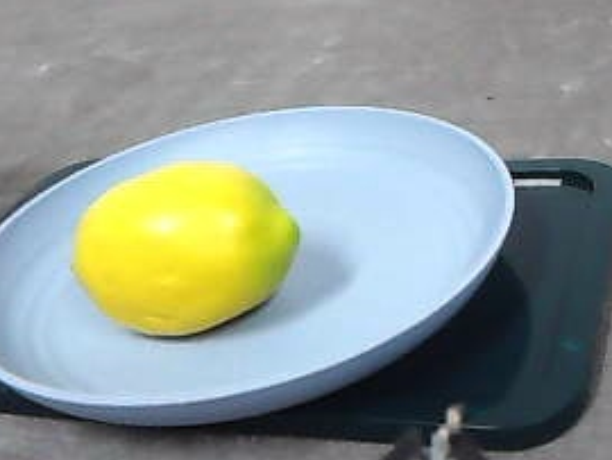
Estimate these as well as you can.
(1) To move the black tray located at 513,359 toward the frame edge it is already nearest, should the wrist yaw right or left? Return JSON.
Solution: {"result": "left"}
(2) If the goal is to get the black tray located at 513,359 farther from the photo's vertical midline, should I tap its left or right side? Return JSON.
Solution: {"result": "left"}
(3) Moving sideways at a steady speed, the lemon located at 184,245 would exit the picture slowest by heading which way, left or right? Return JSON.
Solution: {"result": "right"}
